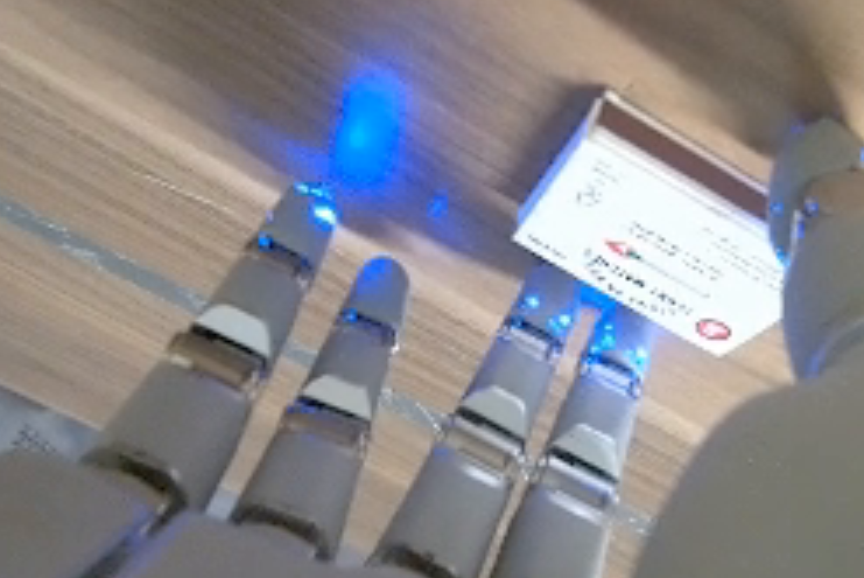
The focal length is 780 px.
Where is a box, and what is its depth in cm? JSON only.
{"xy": [645, 215], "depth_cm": 14.5}
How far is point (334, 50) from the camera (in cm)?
15.5
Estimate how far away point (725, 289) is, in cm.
15.5
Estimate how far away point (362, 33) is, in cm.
14.9
